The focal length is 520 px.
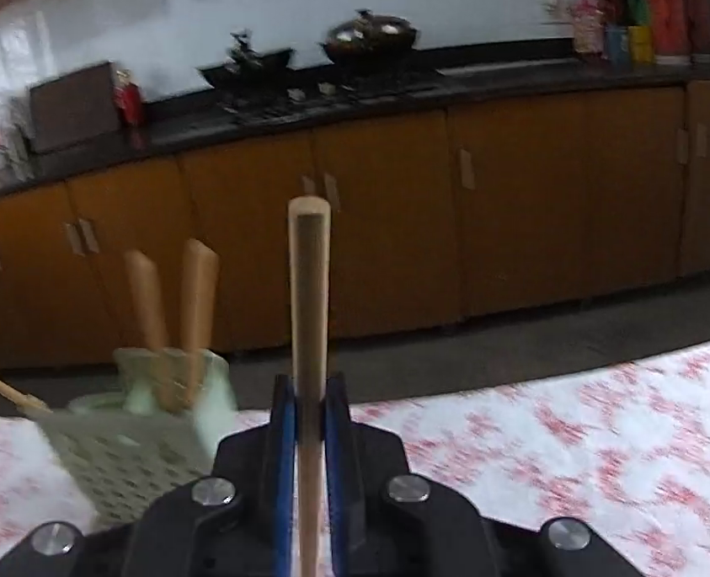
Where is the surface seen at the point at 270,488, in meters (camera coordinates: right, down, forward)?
(-0.014, 0.035, 0.085)

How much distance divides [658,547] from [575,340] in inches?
51.73

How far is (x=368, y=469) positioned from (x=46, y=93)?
2.164 m

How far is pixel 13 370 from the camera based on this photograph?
171.1 cm

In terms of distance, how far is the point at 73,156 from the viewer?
152.7 cm

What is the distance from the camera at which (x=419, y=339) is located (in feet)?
5.390

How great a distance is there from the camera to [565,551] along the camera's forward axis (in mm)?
67

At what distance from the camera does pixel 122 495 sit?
315mm

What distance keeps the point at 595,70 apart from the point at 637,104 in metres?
0.197

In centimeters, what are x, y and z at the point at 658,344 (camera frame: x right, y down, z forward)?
(93.7, 17.9, 139.3)

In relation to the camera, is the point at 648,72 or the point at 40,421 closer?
the point at 40,421

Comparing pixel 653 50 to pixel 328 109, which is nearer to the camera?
pixel 328 109

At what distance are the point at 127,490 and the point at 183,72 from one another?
178.5cm

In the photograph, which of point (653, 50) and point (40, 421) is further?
point (653, 50)

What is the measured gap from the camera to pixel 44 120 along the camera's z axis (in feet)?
5.645

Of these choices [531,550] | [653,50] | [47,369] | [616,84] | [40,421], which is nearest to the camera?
[531,550]

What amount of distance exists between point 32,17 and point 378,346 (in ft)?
6.193

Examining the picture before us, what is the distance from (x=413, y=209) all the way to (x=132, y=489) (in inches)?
47.93

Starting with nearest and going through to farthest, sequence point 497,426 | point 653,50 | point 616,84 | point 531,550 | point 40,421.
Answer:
point 531,550, point 40,421, point 497,426, point 616,84, point 653,50

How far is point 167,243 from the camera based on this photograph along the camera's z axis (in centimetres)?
145.4

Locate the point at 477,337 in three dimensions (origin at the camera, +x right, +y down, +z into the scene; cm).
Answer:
(38.8, 15.6, 161.0)

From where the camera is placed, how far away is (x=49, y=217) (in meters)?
1.398

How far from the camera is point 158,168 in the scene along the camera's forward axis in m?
1.351
